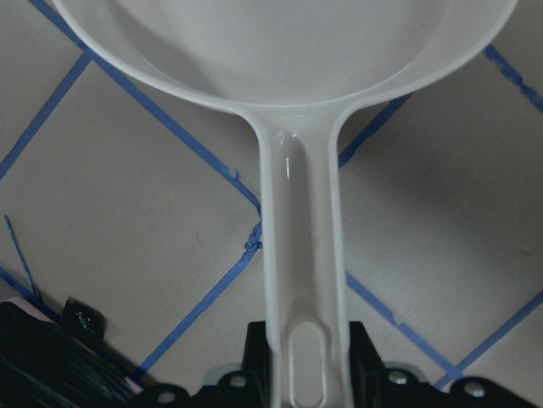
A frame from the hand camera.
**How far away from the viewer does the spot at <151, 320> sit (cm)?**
40.8

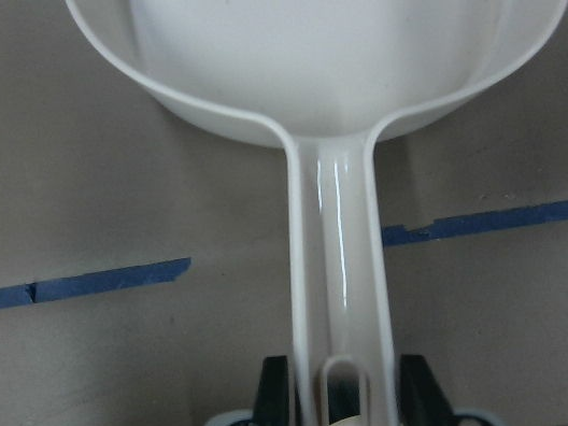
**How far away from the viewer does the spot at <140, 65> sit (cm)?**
25.0

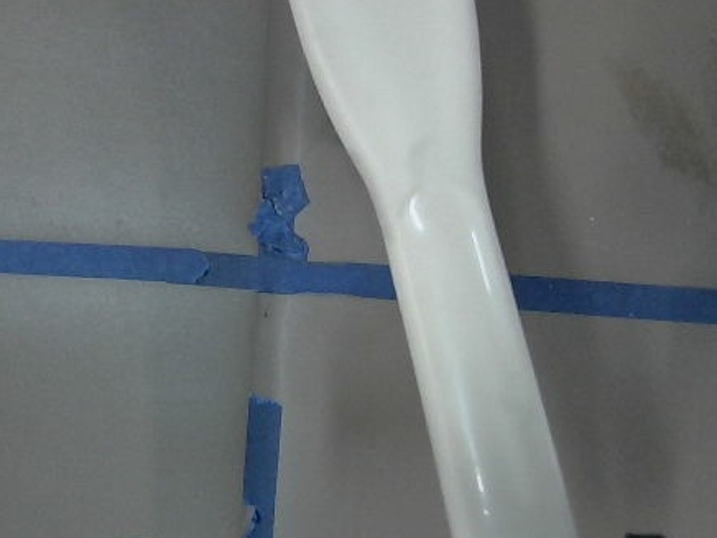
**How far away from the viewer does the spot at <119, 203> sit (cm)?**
21.7

